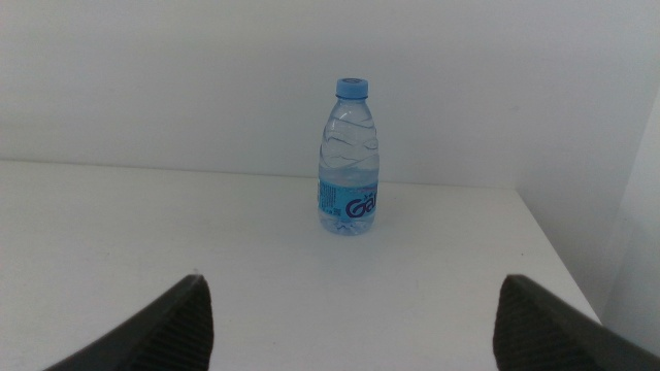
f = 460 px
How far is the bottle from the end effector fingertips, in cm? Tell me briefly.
approx 36.9 cm
